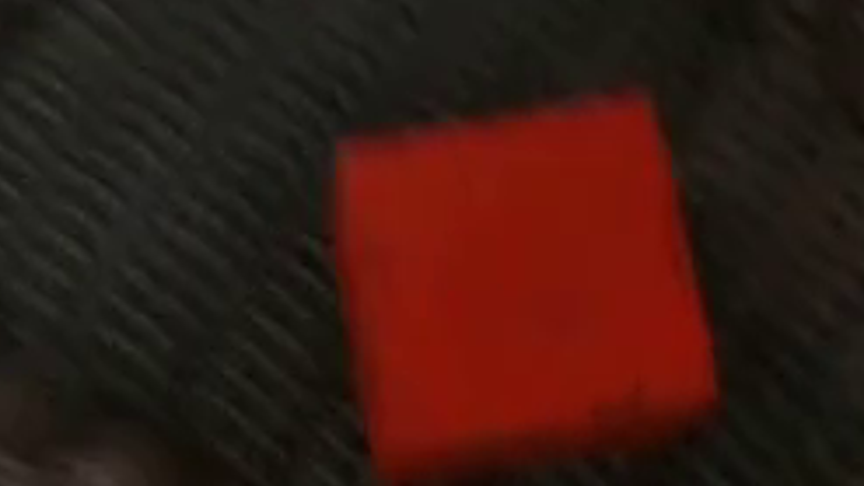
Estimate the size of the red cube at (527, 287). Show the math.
Actual size ≈ 5.3 cm
Opposite edges: (350, 317), (692, 261)
Size in the image = √((692 − 350)² + (317 − 261)²) = 347 px
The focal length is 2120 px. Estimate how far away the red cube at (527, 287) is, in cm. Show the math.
Depth = focal length × actual size / size in the image = 2120 × 5.3 / 347 = 32.4 cm
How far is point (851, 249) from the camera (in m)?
0.379
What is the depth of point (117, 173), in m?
0.386
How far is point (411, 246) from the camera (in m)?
0.330
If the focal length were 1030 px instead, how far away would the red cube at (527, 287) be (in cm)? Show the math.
Depth = focal length × actual size / size in the image = 1030 × 5.3 / 347 = 15.7 cm
